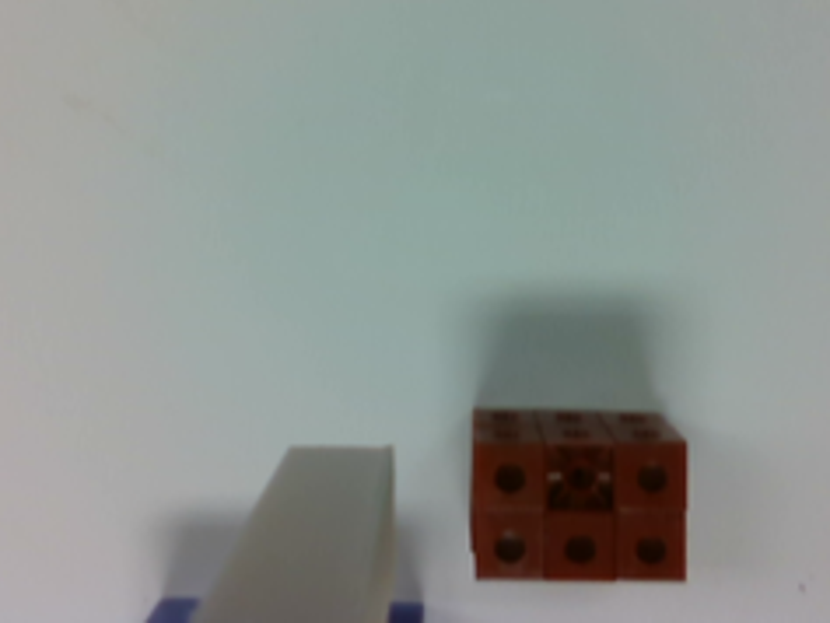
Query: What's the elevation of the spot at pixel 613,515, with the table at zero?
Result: 37 millimetres
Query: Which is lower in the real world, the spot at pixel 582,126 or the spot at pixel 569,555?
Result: the spot at pixel 582,126
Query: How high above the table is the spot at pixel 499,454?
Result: 36 millimetres
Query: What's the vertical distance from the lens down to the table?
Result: 318 millimetres
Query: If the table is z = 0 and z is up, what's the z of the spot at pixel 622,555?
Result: 37 millimetres
